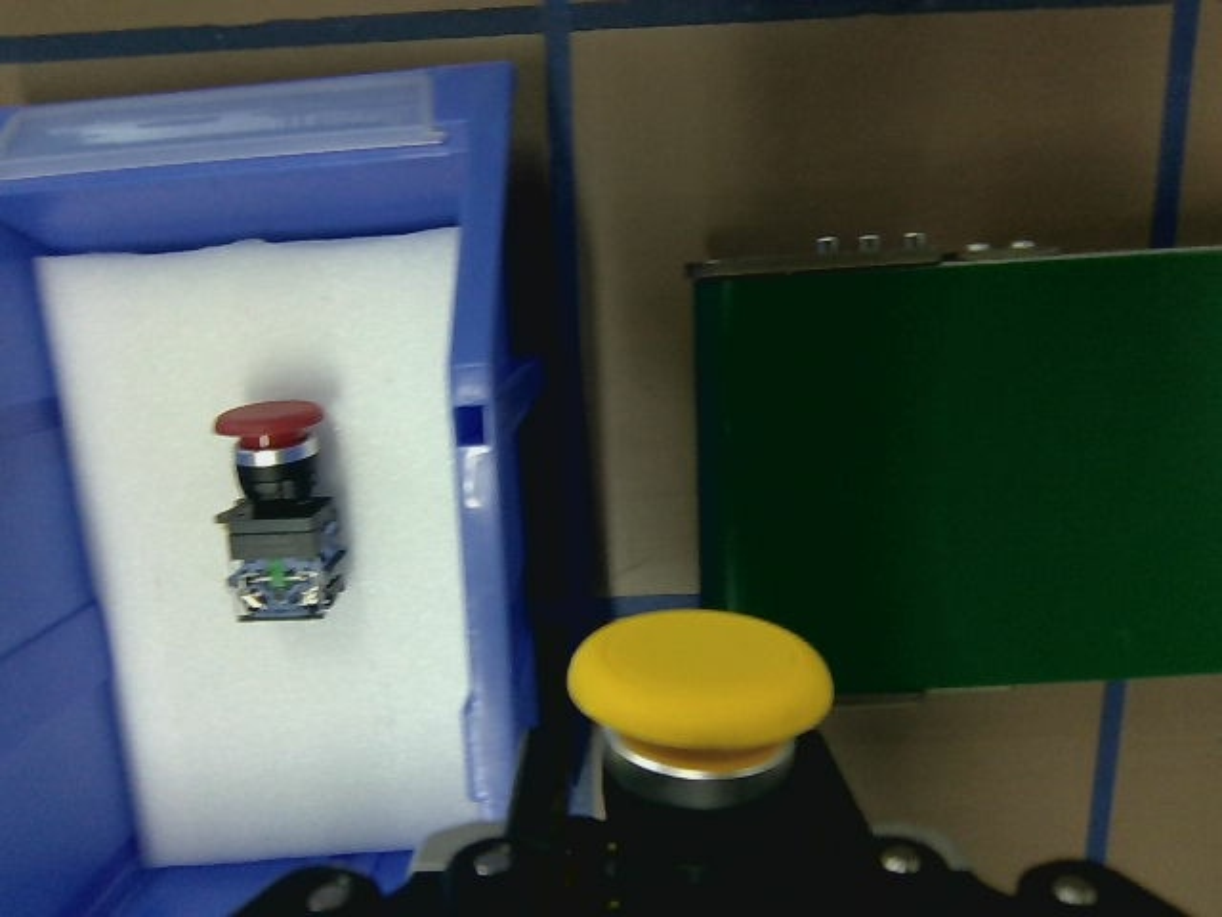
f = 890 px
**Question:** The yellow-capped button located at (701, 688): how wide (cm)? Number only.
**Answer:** 4

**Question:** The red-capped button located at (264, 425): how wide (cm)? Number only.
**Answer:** 2

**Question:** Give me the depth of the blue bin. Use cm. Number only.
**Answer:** 29

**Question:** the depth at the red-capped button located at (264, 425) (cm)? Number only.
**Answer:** 31

